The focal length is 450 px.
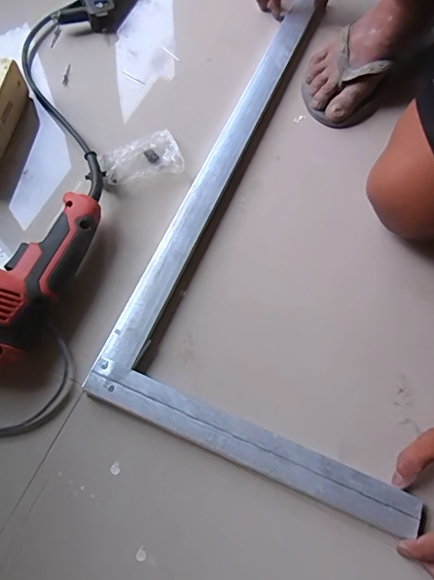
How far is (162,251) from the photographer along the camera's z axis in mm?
481

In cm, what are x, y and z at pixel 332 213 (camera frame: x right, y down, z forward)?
(14.5, -9.7, 56.3)

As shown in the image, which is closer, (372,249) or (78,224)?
(78,224)

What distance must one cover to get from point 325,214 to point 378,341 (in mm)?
168

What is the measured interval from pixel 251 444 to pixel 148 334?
5.52 inches

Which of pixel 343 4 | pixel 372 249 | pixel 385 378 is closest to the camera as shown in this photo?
pixel 385 378

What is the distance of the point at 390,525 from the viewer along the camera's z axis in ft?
1.328

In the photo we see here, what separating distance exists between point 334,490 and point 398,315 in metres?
0.209

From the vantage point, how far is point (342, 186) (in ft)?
1.896

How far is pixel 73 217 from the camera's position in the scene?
462 mm

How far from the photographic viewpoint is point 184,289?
19.19 inches

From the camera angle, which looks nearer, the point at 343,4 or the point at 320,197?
the point at 320,197

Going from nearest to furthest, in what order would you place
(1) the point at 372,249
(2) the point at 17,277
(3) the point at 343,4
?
(2) the point at 17,277
(1) the point at 372,249
(3) the point at 343,4

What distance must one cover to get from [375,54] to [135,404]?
0.507 m

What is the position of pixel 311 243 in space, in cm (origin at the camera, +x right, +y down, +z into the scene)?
(11.4, -5.7, 54.4)

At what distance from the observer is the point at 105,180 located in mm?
511

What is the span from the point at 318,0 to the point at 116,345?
1.851 feet

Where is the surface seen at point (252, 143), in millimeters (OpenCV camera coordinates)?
(46, -187, 566)

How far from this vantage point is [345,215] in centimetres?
56.4

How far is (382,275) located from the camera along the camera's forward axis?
54.1 cm

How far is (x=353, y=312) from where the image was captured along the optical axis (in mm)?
515

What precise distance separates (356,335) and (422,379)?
0.077 m

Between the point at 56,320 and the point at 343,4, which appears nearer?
the point at 56,320
